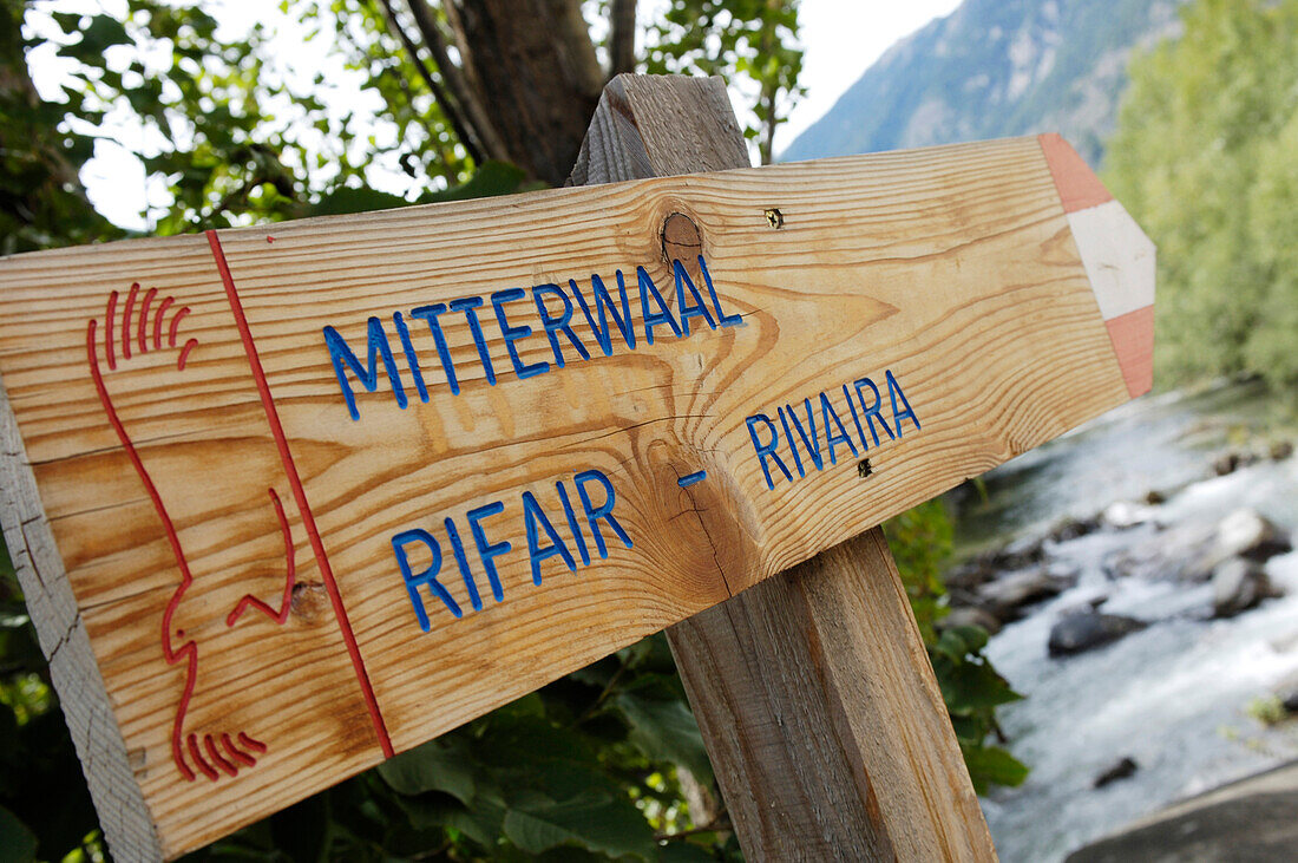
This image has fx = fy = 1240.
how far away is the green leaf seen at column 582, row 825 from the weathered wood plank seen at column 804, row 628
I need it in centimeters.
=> Straight line: 15.8 cm.
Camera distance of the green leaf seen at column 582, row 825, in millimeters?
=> Its depth is about 559 mm.
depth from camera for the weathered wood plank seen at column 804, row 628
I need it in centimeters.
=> 47.7 cm from the camera.
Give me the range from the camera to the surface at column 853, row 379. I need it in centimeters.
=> Maybe 47.4 cm.
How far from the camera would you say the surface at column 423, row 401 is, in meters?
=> Maybe 0.371 m.
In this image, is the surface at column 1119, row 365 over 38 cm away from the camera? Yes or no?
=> yes
